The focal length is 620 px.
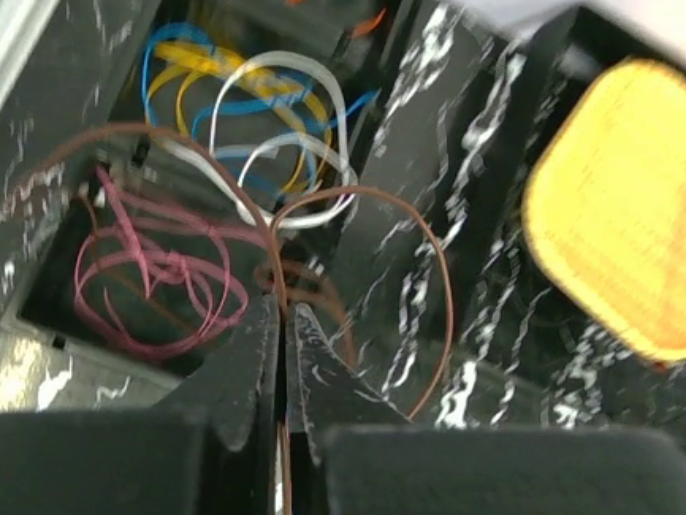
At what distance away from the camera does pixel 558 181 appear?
0.470 metres

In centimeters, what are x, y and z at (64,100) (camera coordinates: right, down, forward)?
(-19.5, -11.0, 41.3)

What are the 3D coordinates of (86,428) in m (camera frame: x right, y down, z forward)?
(-0.015, 0.010, 0.035)

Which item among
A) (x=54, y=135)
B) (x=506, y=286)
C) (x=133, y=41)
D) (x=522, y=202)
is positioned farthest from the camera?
(x=506, y=286)

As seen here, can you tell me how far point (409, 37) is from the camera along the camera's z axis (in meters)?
0.471

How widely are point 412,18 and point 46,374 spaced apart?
14.51 inches

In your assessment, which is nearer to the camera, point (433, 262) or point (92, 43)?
point (92, 43)

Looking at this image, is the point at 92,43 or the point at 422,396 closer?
the point at 422,396

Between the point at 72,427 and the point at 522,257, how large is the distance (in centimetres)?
51.5

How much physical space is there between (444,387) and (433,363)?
0.021m

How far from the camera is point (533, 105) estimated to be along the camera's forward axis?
0.464 m

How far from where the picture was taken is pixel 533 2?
0.490m

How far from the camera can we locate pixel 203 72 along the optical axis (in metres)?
0.439

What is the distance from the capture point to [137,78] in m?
0.372

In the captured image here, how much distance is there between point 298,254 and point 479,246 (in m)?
0.130

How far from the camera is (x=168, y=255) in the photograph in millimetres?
427

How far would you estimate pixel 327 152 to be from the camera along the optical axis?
0.440 metres

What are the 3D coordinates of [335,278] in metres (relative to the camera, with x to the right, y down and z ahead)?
(-0.007, 0.015, 0.469)

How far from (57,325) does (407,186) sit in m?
0.278

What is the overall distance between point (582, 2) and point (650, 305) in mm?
235

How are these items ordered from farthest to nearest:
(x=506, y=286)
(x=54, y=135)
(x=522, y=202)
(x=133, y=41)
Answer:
1. (x=506, y=286)
2. (x=522, y=202)
3. (x=54, y=135)
4. (x=133, y=41)

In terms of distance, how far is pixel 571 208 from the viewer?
0.478 m
